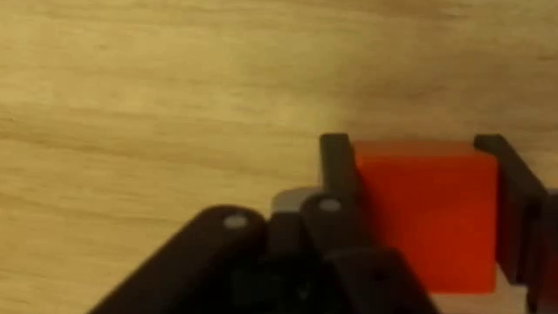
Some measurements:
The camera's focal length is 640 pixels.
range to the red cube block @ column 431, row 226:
147 millimeters
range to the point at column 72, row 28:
191 millimeters
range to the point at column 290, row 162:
184 millimeters
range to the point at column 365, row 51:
174 millimeters
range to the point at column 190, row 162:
190 millimeters
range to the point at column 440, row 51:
170 millimeters
